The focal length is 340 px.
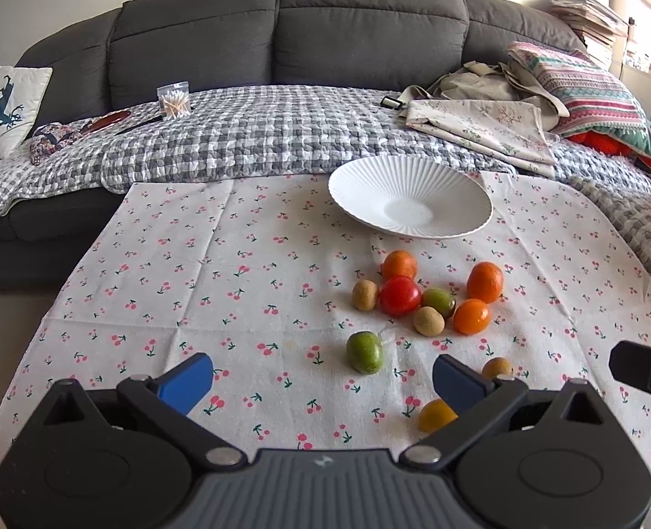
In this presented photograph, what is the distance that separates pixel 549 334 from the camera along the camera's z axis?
28.2 cm

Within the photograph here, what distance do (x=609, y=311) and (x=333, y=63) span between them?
2.981ft

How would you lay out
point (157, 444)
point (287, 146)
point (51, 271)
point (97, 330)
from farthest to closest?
point (51, 271) → point (287, 146) → point (97, 330) → point (157, 444)

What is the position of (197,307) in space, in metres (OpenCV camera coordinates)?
(-0.128, 0.042, 0.319)

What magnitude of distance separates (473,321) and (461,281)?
7.4 cm

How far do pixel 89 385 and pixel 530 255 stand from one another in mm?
517

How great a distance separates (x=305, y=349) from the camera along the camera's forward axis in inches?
11.14

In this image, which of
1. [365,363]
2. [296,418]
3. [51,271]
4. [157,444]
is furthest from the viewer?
[51,271]

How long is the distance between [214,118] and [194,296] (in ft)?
1.350

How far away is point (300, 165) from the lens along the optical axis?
0.519 metres

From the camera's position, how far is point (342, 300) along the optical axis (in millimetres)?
324

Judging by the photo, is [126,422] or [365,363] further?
[365,363]

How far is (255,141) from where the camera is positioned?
52.6 cm

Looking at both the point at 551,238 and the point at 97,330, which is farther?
the point at 551,238

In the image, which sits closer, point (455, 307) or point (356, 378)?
point (356, 378)

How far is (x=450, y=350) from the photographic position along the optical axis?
10.93 inches

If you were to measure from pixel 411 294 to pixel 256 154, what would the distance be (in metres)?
0.355

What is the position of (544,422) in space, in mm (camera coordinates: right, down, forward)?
(52, 37, 62)

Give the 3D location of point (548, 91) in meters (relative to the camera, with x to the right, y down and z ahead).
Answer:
(0.548, -0.430, 0.618)

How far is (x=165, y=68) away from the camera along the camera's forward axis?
854 millimetres

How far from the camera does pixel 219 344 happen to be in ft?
0.936

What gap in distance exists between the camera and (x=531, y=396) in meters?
0.080

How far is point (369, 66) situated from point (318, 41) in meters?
0.171
